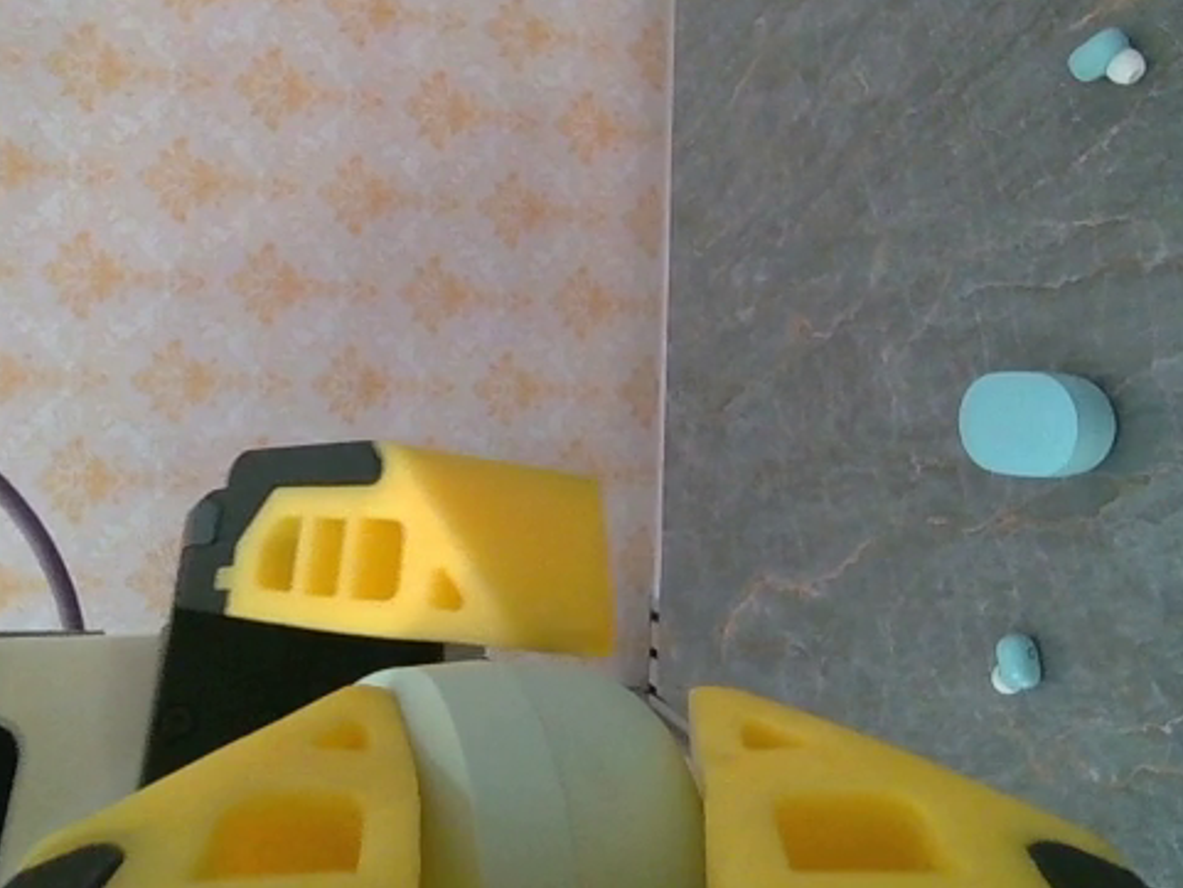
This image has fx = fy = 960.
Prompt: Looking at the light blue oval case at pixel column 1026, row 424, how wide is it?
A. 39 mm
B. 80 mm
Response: A. 39 mm

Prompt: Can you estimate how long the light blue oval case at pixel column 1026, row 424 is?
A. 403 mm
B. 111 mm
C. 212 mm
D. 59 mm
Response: D. 59 mm

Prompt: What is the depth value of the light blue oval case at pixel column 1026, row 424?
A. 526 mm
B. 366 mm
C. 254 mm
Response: B. 366 mm

